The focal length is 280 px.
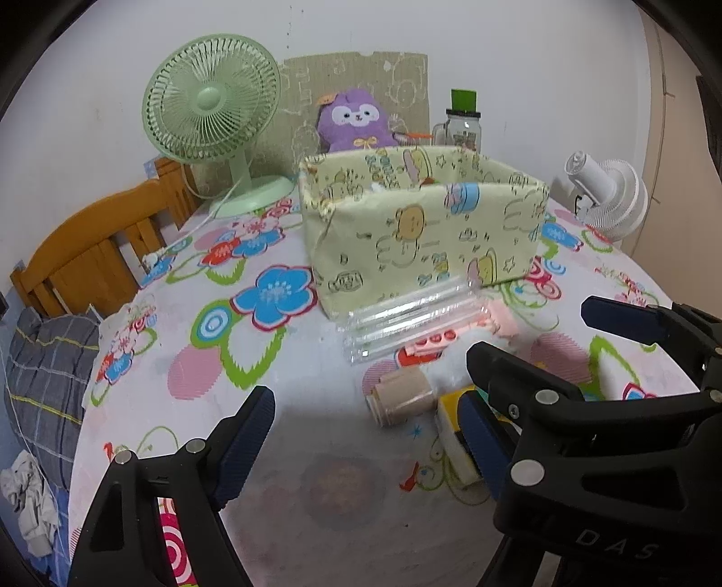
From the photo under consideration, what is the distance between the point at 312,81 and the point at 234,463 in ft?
2.112

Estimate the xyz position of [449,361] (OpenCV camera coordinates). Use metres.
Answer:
(0.054, 0.028, 0.167)

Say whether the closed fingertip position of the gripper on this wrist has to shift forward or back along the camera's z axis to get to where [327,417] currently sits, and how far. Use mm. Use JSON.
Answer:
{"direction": "forward", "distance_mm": 30}

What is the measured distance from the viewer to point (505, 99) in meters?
0.485

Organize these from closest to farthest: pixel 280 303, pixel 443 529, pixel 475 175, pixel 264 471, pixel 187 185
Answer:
pixel 443 529
pixel 264 471
pixel 280 303
pixel 475 175
pixel 187 185

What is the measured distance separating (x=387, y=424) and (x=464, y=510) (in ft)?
0.223

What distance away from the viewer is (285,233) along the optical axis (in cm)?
34.1

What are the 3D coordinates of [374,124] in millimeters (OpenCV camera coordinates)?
(20, -357, 429)

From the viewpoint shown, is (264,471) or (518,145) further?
(518,145)

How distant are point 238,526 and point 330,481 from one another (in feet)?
0.205

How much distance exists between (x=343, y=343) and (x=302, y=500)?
0.113 m

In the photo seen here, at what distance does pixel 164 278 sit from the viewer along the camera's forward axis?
298mm

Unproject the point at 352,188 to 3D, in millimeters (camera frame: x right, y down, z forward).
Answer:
(-12, -140, 282)

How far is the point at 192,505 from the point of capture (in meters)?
0.046

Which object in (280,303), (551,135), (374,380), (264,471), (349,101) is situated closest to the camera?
(264,471)

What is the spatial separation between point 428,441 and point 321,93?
632mm

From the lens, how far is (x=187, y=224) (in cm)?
43.3

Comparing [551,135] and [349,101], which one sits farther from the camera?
[551,135]

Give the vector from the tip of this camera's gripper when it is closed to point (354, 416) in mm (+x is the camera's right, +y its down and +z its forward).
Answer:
(-6, 27, 30)

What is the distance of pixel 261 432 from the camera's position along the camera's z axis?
9.4 cm

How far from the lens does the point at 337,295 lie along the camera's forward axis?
197mm

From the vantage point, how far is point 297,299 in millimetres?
243

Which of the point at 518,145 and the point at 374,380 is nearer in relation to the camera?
the point at 374,380

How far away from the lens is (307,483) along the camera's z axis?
13.1cm

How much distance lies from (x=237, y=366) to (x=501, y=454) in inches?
7.35

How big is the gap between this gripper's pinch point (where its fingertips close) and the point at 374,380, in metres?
0.049

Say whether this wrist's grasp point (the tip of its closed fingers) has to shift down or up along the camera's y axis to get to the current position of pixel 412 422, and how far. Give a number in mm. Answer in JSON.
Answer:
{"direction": "down", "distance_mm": 28}
